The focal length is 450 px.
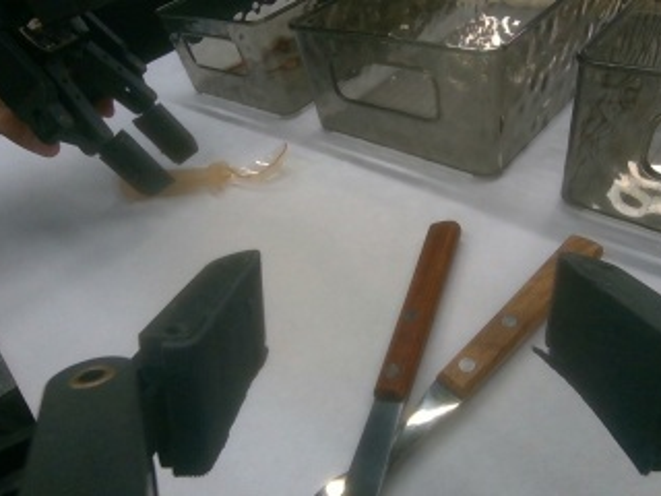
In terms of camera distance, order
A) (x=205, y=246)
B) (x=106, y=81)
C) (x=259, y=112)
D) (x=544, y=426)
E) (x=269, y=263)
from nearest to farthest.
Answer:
(x=544, y=426) → (x=269, y=263) → (x=205, y=246) → (x=106, y=81) → (x=259, y=112)

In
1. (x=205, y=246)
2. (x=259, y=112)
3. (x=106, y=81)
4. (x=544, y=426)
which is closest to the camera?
(x=544, y=426)

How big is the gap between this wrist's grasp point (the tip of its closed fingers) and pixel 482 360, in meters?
0.076

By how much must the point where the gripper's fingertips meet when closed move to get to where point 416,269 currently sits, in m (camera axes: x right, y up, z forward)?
(0.023, -0.004, 0.099)

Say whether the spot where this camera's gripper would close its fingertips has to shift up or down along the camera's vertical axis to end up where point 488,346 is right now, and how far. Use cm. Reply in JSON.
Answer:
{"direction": "down", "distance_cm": 3.1}

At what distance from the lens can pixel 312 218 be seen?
0.886 ft

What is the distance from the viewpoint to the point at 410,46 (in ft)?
0.761

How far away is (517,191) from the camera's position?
24.4 centimetres

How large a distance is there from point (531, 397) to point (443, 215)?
11.1 cm

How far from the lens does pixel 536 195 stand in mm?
237

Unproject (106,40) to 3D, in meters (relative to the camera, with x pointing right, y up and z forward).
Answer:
(-0.145, 0.135, 0.302)

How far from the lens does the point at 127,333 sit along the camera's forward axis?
240 mm

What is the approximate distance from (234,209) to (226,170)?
4.3cm

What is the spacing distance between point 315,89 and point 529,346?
0.743 ft

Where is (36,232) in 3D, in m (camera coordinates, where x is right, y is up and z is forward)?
(-0.207, 0.011, 0.332)

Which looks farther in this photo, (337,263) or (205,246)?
(205,246)

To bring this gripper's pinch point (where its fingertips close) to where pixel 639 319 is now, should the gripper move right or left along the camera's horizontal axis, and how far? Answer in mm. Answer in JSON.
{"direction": "right", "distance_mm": 31}

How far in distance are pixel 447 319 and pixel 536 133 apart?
5.71 inches

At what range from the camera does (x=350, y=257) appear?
240mm

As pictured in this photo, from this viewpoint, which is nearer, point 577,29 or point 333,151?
point 577,29

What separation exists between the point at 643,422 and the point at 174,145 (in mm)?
325

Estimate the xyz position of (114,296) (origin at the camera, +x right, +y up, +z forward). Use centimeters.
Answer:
(-12.1, -2.7, 26.3)

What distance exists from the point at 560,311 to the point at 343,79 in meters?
0.237

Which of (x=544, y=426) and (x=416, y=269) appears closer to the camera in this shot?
(x=544, y=426)

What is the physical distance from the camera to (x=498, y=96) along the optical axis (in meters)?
0.219

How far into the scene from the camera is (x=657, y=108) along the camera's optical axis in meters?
0.163

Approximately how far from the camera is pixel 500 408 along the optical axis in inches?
6.42
